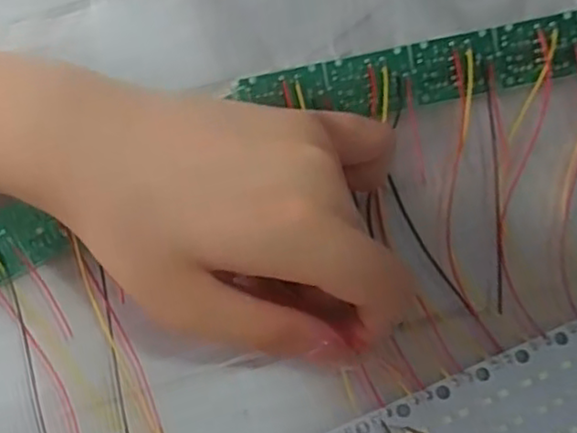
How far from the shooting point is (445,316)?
25.4 centimetres

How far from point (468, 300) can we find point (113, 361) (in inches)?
5.34

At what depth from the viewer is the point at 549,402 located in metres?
0.24

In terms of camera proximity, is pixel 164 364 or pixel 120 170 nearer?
pixel 120 170

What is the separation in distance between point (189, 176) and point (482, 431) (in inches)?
5.43

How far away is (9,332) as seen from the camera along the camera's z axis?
0.825 feet

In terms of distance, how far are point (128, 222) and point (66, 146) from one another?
0.03 meters

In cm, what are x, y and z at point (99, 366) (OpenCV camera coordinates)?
(-7.1, 5.6, 24.7)

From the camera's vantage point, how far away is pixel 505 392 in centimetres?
24.4

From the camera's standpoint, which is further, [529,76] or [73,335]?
[529,76]

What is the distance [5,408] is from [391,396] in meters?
0.14

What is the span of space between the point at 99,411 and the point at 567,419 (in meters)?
0.17

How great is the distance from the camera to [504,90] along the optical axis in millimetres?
278

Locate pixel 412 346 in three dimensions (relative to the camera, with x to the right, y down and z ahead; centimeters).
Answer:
(4.6, 4.8, 25.0)

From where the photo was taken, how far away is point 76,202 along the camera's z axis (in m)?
0.21

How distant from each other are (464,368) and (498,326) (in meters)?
0.02

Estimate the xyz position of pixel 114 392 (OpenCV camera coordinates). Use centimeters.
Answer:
(-6.5, 6.5, 24.5)

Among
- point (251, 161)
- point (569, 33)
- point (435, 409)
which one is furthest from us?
point (569, 33)

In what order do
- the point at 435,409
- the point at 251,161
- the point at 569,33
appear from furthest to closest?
the point at 569,33, the point at 435,409, the point at 251,161

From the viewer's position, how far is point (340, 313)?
239mm

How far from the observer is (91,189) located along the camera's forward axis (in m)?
0.20

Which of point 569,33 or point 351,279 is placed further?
point 569,33

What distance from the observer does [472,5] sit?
0.30 m
